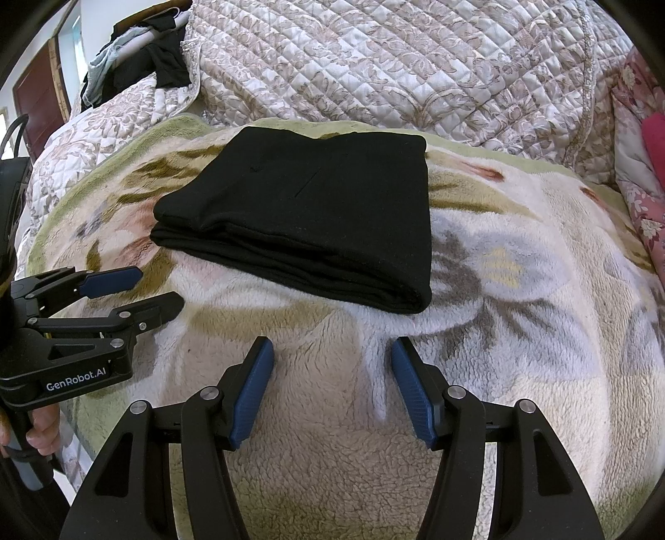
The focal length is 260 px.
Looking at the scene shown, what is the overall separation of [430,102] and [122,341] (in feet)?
1.458

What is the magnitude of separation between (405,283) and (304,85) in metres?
0.426

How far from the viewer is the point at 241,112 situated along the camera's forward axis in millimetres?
425

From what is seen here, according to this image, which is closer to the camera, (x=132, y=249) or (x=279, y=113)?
(x=132, y=249)

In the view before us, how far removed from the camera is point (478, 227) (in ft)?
0.559

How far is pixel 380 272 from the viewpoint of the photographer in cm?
11.8

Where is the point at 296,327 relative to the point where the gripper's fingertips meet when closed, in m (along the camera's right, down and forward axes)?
(-0.018, -0.011, 0.000)

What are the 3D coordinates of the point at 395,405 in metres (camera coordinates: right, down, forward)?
(0.028, 0.055, 0.099)

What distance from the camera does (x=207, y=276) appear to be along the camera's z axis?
0.519 ft

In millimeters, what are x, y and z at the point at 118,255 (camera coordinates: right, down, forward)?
(-228, -25, 204)

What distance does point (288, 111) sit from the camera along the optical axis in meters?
0.397

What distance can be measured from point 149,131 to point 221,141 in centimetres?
20.3

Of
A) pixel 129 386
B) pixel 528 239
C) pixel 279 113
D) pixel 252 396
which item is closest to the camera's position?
pixel 252 396

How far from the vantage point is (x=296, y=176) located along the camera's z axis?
190mm

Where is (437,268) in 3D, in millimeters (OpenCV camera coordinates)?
(68, -6, 152)

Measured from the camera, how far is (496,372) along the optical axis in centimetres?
10.2

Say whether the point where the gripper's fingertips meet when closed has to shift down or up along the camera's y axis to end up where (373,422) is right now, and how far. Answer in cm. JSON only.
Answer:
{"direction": "down", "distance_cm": 2.4}

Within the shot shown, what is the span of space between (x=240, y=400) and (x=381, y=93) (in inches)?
17.01

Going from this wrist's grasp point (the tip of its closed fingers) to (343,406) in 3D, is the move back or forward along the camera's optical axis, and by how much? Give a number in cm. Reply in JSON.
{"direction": "back", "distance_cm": 2.8}

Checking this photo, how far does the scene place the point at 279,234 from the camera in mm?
127

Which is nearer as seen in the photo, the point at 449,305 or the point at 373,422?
the point at 373,422

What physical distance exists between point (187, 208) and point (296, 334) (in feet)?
0.395

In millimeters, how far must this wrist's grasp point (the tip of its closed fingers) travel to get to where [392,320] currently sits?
35

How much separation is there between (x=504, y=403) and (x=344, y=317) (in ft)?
0.309

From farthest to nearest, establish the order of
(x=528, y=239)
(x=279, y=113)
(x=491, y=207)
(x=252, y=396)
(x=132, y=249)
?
(x=279, y=113)
(x=132, y=249)
(x=491, y=207)
(x=528, y=239)
(x=252, y=396)

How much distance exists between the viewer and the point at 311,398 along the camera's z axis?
4.09 inches

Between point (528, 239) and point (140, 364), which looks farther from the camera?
point (528, 239)
